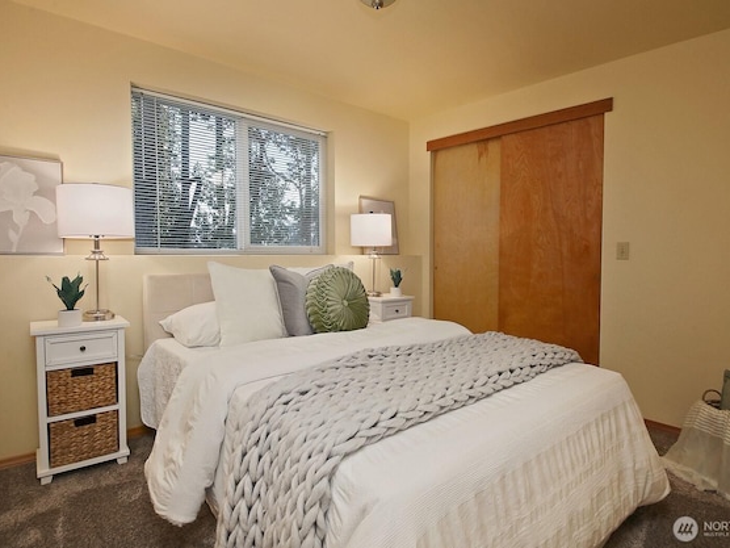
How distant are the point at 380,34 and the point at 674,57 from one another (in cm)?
188

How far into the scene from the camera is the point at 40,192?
2.28 metres

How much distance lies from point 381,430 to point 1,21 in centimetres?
278

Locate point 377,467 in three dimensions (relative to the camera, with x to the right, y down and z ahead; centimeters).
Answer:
(3, 46, 99)

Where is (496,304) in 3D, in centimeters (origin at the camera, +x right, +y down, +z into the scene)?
(115, 26, 363)

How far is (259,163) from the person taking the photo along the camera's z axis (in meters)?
3.31

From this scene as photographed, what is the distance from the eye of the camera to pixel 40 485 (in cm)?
206

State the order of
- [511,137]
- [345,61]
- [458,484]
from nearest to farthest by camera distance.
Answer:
[458,484]
[345,61]
[511,137]

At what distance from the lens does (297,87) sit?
10.9ft

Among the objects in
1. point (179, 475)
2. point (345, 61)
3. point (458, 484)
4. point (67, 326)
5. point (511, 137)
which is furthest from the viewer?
point (511, 137)

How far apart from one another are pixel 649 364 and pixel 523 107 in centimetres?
213

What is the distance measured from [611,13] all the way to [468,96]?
4.43 ft

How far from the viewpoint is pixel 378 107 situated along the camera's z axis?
12.4 ft

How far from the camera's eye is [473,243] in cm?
380

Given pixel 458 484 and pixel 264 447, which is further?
pixel 264 447

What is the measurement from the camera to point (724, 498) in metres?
1.93

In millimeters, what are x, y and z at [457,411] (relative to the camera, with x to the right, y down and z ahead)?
(286, 424, 1287)

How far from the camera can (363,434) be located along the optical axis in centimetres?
107

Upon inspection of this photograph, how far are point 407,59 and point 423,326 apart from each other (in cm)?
183

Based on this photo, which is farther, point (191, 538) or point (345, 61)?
point (345, 61)

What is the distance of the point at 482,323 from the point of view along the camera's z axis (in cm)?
376

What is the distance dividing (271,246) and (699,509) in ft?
9.84

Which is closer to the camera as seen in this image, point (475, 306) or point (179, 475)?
point (179, 475)
